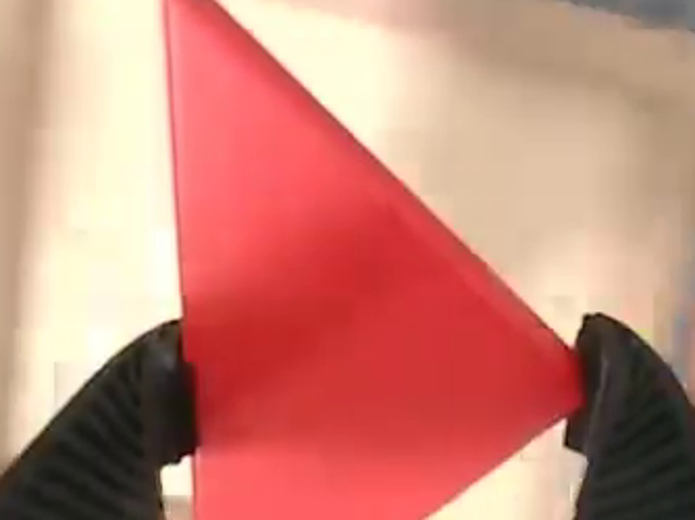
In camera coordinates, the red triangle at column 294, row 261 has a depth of 4.2 in.
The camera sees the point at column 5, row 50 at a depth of 6.2 in.
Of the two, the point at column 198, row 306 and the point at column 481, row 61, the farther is the point at column 481, row 61.
